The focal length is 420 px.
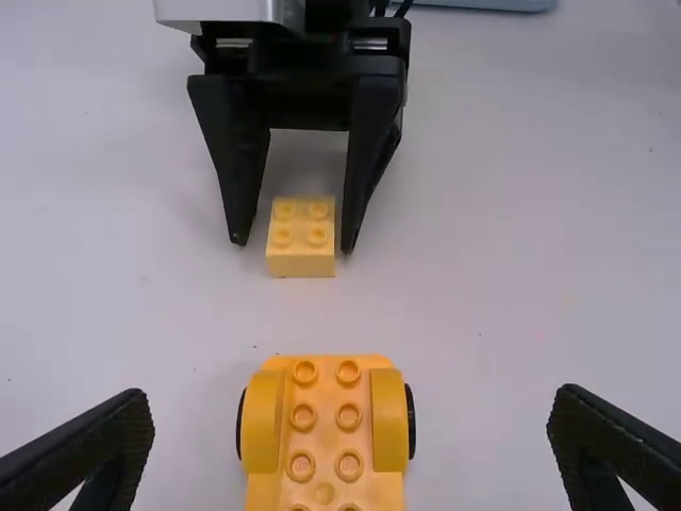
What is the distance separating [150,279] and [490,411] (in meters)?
0.169

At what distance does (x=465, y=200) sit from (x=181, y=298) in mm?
161

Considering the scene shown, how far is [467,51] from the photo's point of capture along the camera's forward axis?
1.097 feet

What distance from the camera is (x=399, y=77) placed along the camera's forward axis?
0.177 m

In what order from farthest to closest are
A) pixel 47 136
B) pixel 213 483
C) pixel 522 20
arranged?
pixel 522 20 → pixel 47 136 → pixel 213 483

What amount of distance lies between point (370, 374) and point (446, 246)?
0.312ft

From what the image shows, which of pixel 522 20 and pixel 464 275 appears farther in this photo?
pixel 522 20

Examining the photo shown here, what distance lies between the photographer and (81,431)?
71mm

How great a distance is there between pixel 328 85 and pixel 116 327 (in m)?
0.148

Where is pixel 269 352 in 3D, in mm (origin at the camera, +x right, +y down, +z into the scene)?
(-35, 41, 184)

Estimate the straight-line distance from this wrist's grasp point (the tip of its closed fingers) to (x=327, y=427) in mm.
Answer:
51

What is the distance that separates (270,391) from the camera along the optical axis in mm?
140

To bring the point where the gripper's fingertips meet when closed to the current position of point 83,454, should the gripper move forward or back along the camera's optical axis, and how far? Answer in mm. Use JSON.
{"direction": "back", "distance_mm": 23}

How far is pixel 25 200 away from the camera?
239 millimetres

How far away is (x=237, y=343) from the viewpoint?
186 mm

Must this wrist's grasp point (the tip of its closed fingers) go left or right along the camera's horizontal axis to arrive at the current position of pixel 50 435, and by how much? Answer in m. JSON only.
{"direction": "left", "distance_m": 0.051}

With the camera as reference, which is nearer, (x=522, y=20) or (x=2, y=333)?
(x=2, y=333)

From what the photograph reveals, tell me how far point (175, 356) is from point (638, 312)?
0.216 metres

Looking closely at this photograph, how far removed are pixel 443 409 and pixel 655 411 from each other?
0.088m

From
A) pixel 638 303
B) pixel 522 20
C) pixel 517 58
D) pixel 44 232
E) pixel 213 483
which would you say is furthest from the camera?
pixel 522 20

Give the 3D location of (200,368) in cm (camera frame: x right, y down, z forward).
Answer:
(-6.5, 4.7, 17.9)

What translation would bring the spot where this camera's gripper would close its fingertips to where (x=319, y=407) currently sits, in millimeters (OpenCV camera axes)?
(-11, 17, 49)

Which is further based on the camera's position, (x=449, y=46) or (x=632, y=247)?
(x=449, y=46)

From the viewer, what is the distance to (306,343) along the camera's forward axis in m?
0.186

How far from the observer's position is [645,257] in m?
0.214

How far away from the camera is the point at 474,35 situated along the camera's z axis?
1.147 ft

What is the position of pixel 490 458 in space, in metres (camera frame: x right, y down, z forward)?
(0.054, 0.076, 0.158)
